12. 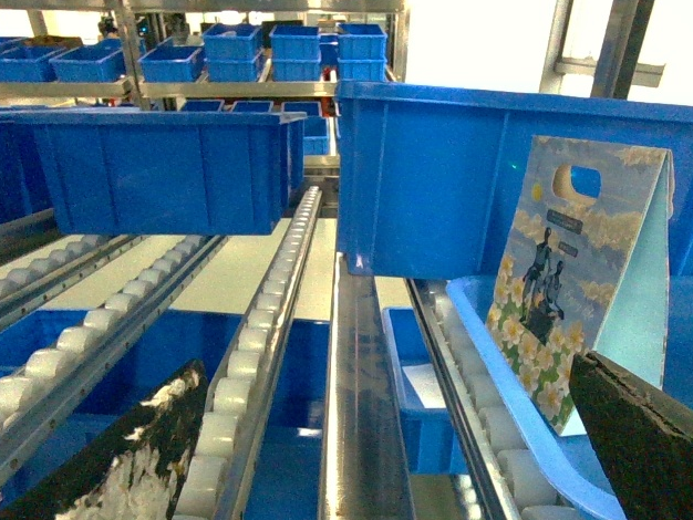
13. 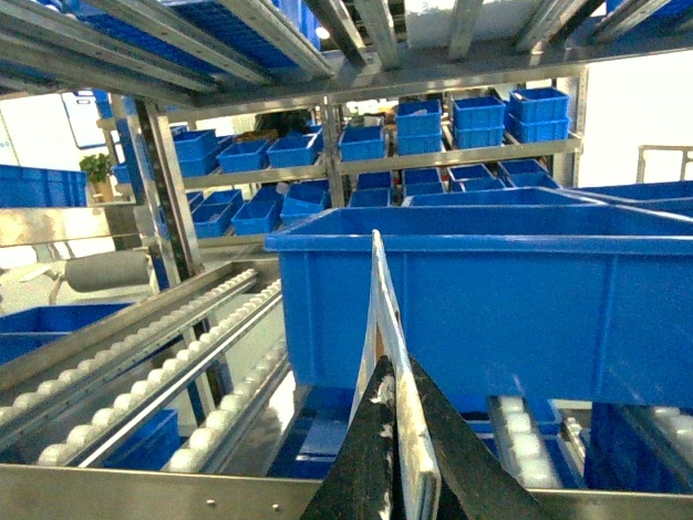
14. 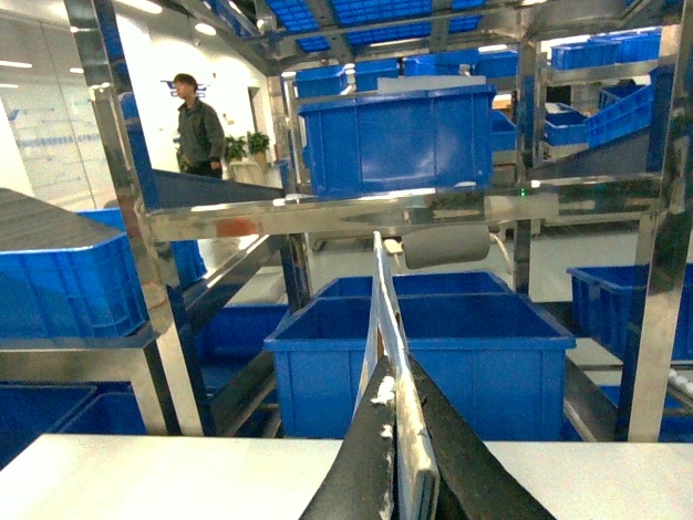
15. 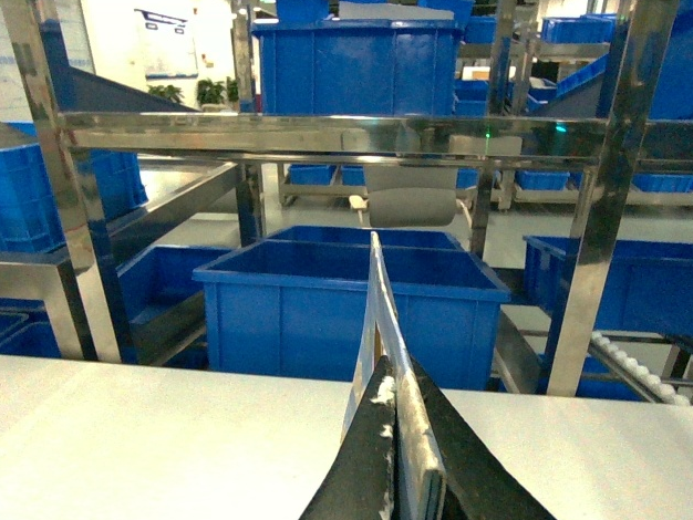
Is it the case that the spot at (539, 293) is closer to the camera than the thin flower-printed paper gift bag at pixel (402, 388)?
No.

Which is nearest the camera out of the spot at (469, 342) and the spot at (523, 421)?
spot at (523, 421)

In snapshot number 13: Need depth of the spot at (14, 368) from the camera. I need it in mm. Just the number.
673

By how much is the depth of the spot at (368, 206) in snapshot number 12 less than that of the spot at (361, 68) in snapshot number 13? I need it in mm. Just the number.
716

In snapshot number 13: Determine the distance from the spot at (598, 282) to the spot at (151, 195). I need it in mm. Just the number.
978

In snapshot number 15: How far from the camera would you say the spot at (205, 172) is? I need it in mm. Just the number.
1161

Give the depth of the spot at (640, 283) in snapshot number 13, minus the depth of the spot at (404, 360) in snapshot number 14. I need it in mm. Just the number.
315

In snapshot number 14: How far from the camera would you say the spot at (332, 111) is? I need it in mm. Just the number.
803

